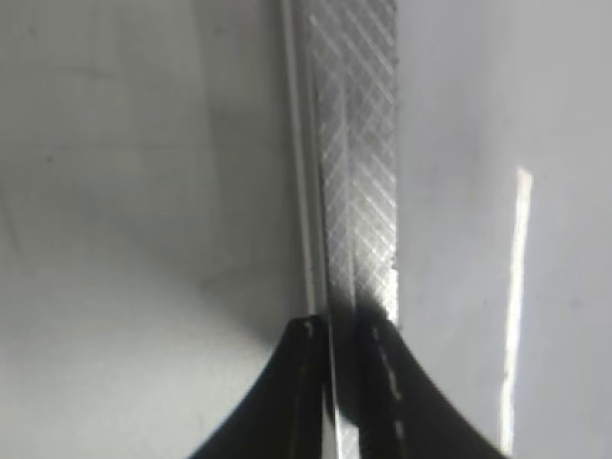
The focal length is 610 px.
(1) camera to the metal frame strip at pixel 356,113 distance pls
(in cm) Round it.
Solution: 10 cm
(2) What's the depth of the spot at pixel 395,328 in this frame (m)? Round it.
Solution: 0.12 m
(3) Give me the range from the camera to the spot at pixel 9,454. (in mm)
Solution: 114 mm
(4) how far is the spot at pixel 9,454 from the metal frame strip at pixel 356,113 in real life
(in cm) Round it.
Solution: 9 cm
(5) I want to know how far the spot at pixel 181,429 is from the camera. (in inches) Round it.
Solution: 5 in
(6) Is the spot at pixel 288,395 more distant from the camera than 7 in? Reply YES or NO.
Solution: NO
